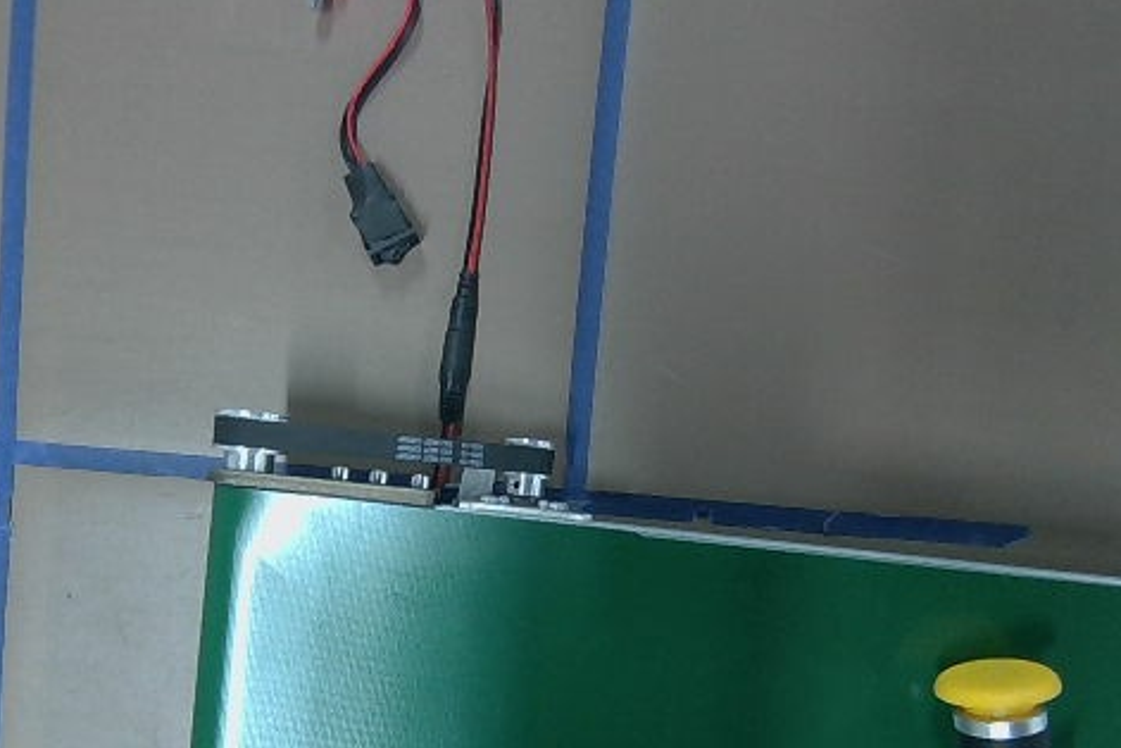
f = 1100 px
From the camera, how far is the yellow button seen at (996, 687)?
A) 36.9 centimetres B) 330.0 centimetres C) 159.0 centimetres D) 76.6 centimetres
A
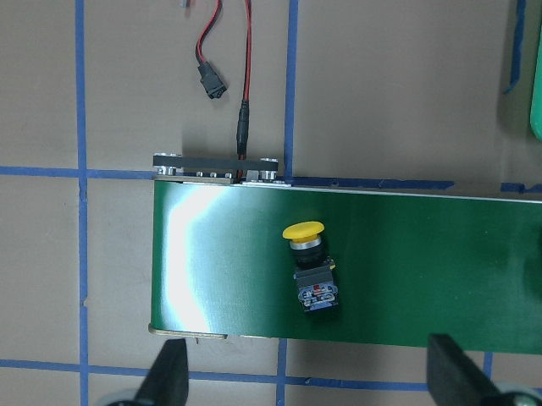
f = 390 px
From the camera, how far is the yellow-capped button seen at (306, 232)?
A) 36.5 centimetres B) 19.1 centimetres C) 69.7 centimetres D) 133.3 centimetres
A
